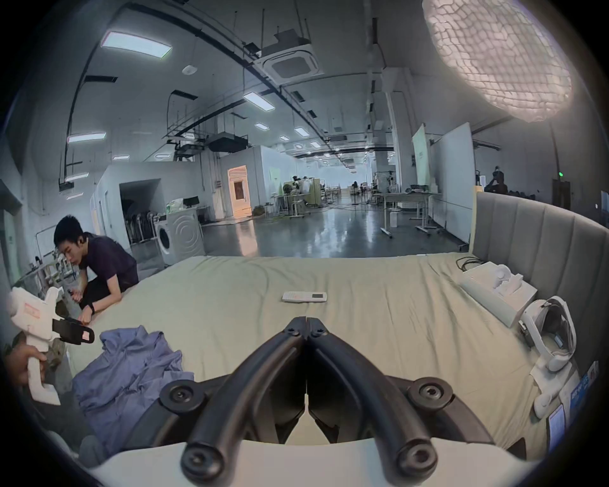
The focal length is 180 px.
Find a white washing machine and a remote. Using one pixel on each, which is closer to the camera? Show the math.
White washing machine: at (178, 232), depth ≈ 228.0 cm
Remote: at (292, 296), depth ≈ 63.2 cm
Comparison: 63.2 < 228.0
Closer: remote
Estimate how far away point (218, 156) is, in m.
6.969
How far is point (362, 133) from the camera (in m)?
6.471
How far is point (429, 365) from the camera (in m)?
0.282
